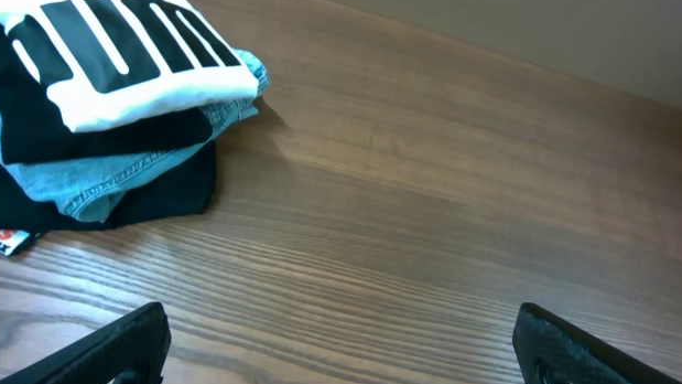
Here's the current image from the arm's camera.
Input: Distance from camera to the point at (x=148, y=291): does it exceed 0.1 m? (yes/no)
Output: yes
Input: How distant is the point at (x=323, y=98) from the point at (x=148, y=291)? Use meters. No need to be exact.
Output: About 0.34 m, straight-line.
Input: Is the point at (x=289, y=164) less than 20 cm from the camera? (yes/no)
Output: no
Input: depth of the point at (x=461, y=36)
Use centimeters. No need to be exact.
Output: Roughly 69 cm from the viewpoint.
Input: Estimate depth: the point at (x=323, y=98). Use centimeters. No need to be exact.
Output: Looks like 53 cm.
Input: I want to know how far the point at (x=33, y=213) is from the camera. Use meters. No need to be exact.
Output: I'd say 0.33 m.
